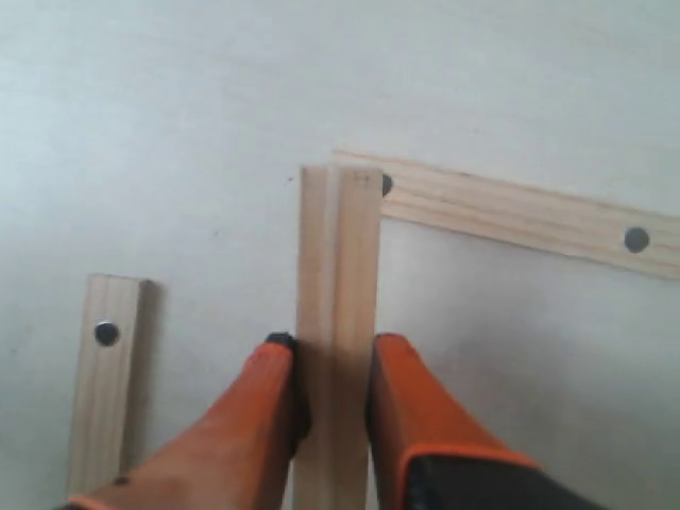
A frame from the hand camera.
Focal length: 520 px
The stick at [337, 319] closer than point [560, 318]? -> yes
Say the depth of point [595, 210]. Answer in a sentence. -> The z-distance from the camera to point [595, 210] is 15.3 cm.
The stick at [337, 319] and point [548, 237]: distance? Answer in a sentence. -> The straight-line distance between the stick at [337, 319] and point [548, 237] is 8.2 cm.
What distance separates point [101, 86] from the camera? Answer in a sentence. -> Looking through the camera, point [101, 86] is about 16.9 cm away.
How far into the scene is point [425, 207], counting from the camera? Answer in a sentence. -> From the viewpoint of this photo, point [425, 207] is 15.8 cm away.
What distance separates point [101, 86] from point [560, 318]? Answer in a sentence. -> The actual distance between point [101, 86] and point [560, 318] is close to 15.9 cm.
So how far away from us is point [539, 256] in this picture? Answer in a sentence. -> Point [539, 256] appears at a camera distance of 15.5 cm.
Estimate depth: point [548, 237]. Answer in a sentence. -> The depth of point [548, 237] is 15.4 cm.
